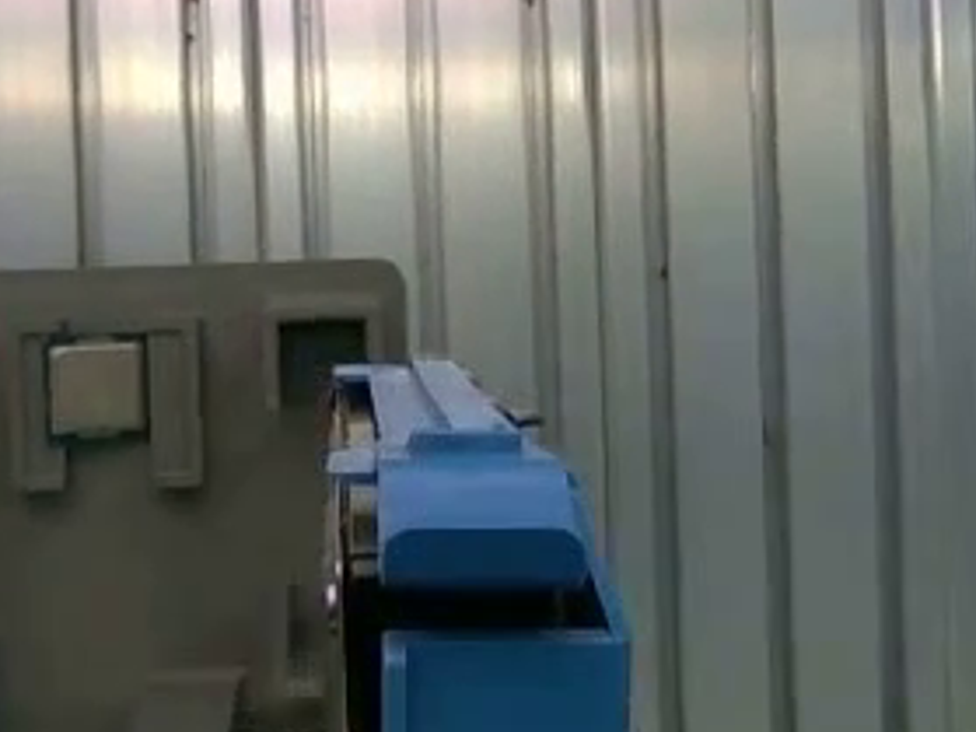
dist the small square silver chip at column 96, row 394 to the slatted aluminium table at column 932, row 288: 29.6 centimetres
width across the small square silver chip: 3.3 centimetres
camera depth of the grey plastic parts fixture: 48.4 centimetres
